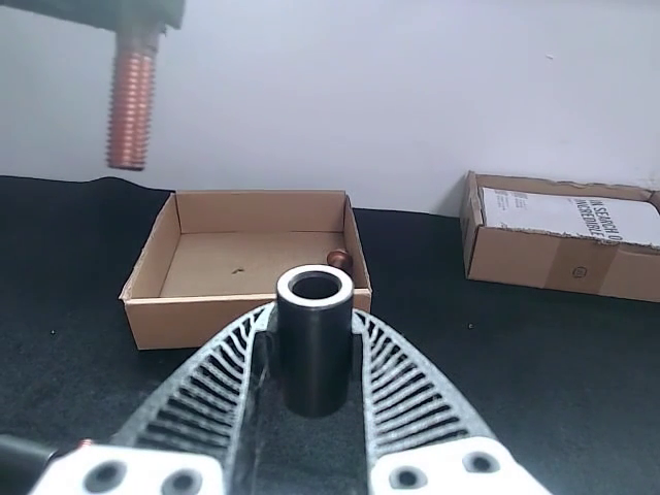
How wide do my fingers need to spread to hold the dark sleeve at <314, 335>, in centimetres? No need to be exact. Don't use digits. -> Two centimetres.
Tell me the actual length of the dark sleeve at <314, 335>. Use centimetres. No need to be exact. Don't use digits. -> Four centimetres.
